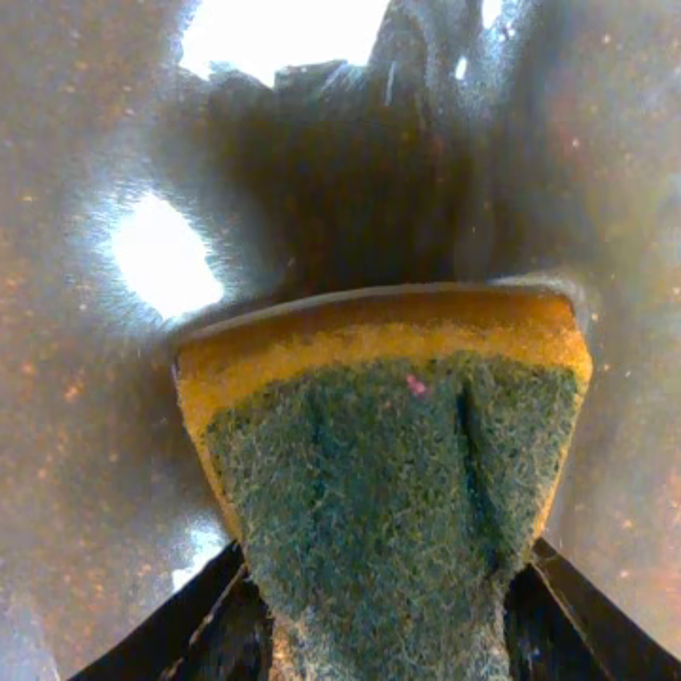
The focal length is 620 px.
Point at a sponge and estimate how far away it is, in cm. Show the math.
Position in the image: (383, 407)
Endpoints: (210, 484), (555, 484)
Size in pixels = 555 - 210 = 345 px
Physical size ≈ 4.2 cm
Distance = focal length · physical size / size in pixels = 620 · 4.2 / 345 = 7.5 cm
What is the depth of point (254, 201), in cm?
8.5
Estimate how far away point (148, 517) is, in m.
0.098
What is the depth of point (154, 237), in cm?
8.5
